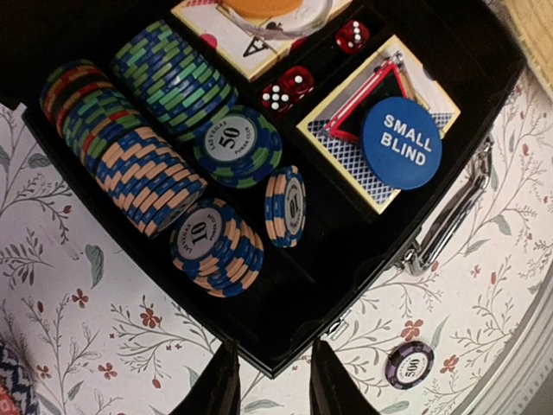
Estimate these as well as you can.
depth of the point at x=418, y=252 relative to the point at x=388, y=157, how much more
Tell me briefly. 4.2 centimeters behind.
depth of the point at x=390, y=324 relative to the point at x=275, y=169, how much more
Tell me briefly. 4.0 centimeters behind.
what is distance of the point at x=452, y=114 to the camera
Answer in a sentence. That's 15.5 centimeters.
For this image, determine the depth of the point at x=297, y=200. Tell me briefly. Roughly 14.8 centimeters from the viewpoint.
The point at x=334, y=143 is how far from the camera? Tell me briefly. 14.6 centimeters or so.
Between the point at x=275, y=169 and the point at x=388, y=157, how far is it? Answer in a sentence. It's about 5.6 centimeters.
